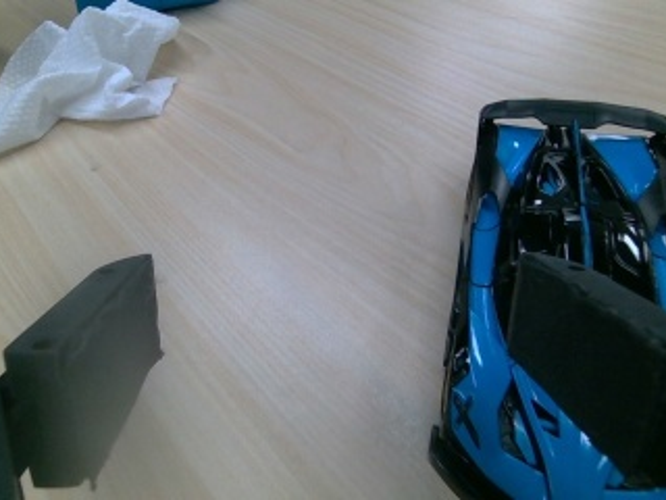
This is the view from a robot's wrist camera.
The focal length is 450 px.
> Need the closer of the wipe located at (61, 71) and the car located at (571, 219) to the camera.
I'd say the car.
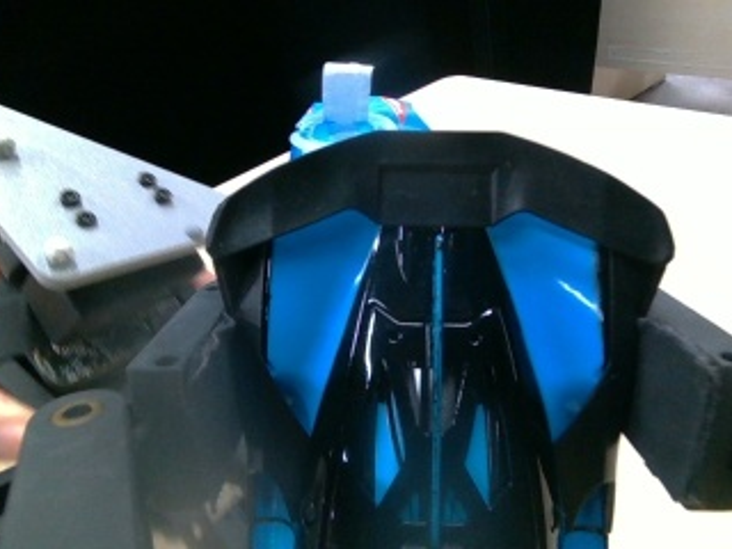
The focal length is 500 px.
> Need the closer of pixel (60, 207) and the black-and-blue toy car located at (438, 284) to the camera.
I'd say the black-and-blue toy car located at (438, 284).
